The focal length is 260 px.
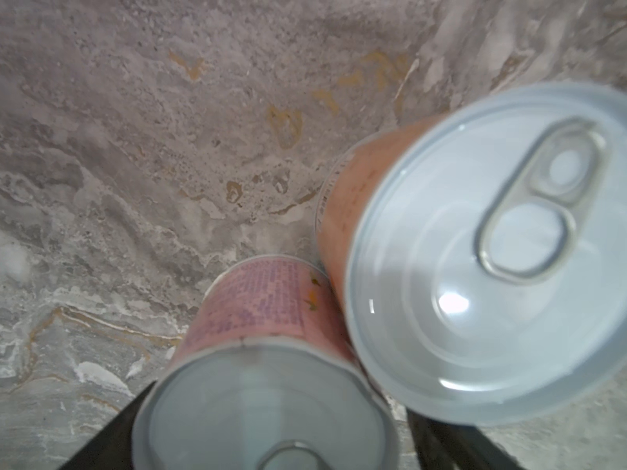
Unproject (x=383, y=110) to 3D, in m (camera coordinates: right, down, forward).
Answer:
(0.027, -0.047, 0.111)

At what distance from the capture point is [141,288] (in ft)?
0.387

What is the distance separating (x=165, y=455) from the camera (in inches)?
2.70

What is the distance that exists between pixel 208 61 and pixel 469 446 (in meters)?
0.139

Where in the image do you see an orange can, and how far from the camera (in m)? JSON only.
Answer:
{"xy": [507, 252], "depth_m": 0.064}

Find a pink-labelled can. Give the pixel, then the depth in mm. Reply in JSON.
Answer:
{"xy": [255, 300], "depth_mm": 79}

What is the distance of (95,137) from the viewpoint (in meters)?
0.101

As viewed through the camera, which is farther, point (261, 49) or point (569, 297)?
point (261, 49)

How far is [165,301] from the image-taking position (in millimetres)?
121

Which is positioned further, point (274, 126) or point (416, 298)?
point (274, 126)

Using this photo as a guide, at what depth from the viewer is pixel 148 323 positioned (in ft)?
0.403

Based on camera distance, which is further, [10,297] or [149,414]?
[10,297]

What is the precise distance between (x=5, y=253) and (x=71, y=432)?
10.2cm

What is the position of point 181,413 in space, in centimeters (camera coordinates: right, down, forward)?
(-3.5, 4.4, 6.5)

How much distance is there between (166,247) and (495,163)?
4.74 inches

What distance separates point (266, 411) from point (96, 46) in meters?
0.135

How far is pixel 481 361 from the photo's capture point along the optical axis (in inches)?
2.75

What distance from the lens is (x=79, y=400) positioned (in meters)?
0.129

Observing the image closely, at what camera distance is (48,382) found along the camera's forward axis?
0.125 meters
